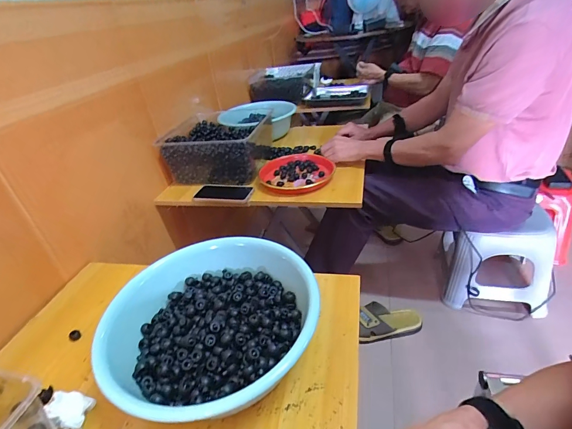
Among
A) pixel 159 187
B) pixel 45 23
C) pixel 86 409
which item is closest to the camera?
pixel 86 409

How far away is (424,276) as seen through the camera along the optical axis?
1265mm

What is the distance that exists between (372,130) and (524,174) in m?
0.428

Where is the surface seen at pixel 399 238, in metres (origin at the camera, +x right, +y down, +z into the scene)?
(0.460, 0.099, 1.337)

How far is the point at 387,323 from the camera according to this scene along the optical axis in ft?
3.366

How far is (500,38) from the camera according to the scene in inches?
25.98

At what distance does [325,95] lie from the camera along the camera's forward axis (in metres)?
1.516

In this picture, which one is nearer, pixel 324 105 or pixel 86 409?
pixel 86 409

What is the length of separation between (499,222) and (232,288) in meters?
0.748

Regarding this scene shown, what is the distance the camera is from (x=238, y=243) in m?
0.583

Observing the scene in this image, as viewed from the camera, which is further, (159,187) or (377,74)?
(377,74)

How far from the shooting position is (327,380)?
44.6 centimetres

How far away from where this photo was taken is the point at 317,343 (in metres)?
0.497

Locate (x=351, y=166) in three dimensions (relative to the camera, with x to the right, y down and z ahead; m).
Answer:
(0.191, -0.142, 0.966)

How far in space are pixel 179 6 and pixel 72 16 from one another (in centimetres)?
55.5

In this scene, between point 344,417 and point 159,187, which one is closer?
point 344,417

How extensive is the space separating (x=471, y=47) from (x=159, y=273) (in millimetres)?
845

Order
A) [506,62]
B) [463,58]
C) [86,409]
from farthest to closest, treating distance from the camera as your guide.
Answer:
[463,58], [506,62], [86,409]

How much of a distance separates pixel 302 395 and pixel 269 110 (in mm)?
939

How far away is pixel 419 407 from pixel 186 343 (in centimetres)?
81.4

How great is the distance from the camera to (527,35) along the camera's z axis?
2.090ft

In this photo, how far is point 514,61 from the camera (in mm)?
657

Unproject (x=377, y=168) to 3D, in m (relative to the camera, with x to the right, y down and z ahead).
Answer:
(0.252, -0.127, 0.911)
